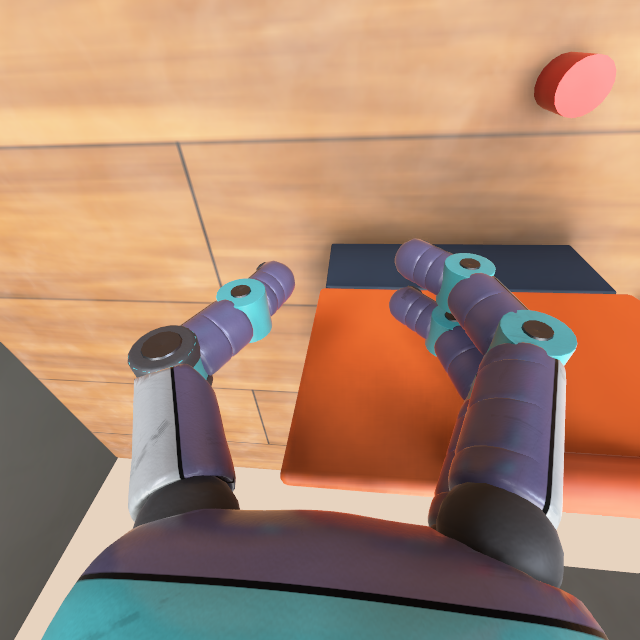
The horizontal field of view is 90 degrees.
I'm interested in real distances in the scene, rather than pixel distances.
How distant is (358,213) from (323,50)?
97 mm

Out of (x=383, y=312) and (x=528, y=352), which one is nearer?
(x=528, y=352)

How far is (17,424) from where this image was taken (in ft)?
5.31

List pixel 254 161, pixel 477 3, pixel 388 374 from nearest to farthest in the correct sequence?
pixel 388 374 → pixel 477 3 → pixel 254 161

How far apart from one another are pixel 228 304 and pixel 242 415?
0.39 metres

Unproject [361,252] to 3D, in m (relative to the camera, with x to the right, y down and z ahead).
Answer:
(0.032, -0.052, 0.244)

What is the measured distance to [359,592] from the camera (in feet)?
0.11

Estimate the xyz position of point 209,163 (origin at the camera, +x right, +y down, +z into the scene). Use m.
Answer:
(-0.078, -0.110, 0.225)

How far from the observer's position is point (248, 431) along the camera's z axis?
0.48 meters

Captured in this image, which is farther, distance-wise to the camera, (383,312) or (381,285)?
(381,285)

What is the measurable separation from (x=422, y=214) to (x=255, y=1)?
15.7 centimetres

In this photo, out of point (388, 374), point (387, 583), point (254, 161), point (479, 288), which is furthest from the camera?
point (254, 161)

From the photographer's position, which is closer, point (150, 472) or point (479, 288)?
point (150, 472)

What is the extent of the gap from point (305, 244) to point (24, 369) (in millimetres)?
2074

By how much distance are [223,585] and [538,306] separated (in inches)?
7.86

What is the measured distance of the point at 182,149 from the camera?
0.22 m

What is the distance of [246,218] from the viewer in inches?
9.86

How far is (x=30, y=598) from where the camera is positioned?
5.623 ft

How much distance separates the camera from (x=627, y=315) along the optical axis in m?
0.17

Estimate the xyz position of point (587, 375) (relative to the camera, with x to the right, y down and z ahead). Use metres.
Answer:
(0.109, 0.023, 0.130)

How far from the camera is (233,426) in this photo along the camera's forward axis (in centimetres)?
47.0

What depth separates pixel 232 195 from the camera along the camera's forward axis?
23.9cm

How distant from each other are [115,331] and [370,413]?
342mm
